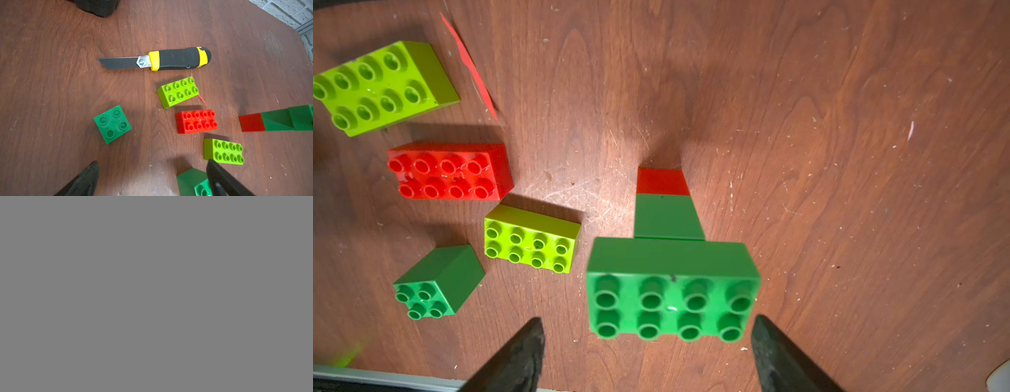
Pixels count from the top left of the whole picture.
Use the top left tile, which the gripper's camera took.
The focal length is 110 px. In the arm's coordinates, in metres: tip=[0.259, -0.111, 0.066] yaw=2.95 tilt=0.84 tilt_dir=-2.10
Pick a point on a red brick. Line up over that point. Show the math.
Red brick: at (196, 121)
Where the gripper would land: (139, 154)
Gap right in the picture ≈ 0.082 m
Gap up in the picture ≈ 0.042 m
Picture right, in the arm's axes = (cos(yaw), sin(yaw)) = (cos(2.95), sin(2.95)) = (-0.982, 0.190)
Picture up, in the arm's axes = (-sin(yaw), cos(yaw)) = (-0.190, -0.982)
Move = gap right × picture right + gap up × picture up = 0.082 × (-0.982, 0.190) + 0.042 × (-0.190, -0.982) = (-0.089, -0.026) m
Goal = tip + move = (0.259, -0.111) + (-0.089, -0.026) = (0.170, -0.137) m
Distance to move = √((-0.089)² + (-0.026)²) = 0.093 m
Lined up before the move (within 0.02 m)? 0.093 ≥ 0.02, so no
